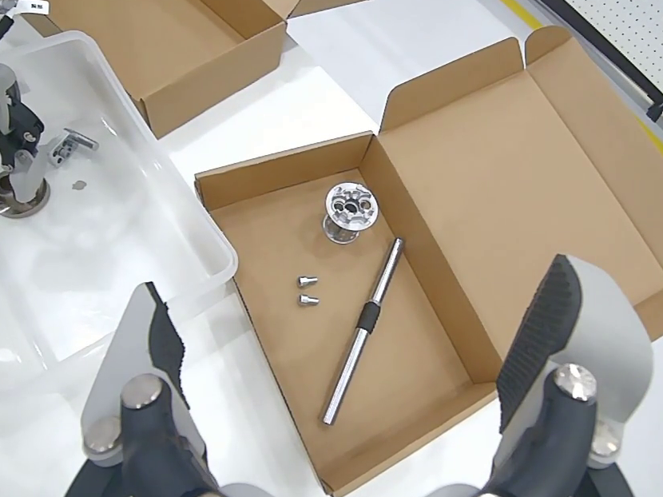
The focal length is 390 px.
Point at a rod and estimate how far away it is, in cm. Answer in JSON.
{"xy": [369, 315], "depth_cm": 41.3}
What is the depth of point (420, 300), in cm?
45.0
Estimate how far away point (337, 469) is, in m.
0.357
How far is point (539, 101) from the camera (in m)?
0.459
